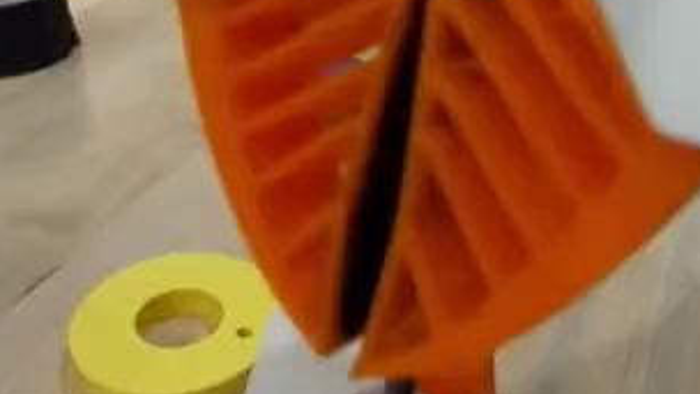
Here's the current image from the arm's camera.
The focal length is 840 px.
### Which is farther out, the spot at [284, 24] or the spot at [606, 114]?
spot at [284, 24]

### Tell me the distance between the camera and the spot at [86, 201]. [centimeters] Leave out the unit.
48.1

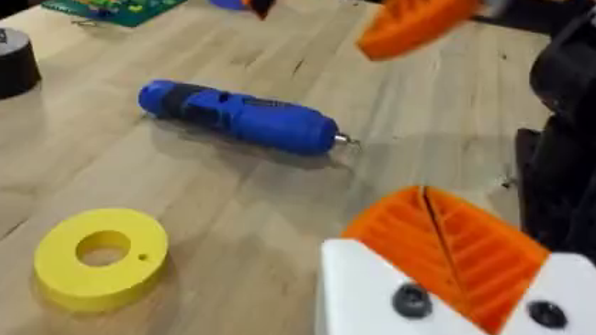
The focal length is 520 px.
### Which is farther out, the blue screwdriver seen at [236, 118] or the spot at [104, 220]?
blue screwdriver seen at [236, 118]

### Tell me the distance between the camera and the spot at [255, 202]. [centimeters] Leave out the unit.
44.5

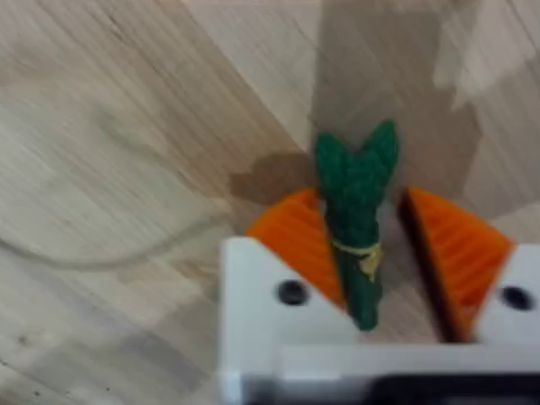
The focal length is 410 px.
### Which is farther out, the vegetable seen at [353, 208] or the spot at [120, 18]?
vegetable seen at [353, 208]

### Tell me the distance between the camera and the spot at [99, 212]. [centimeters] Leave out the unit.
19.4

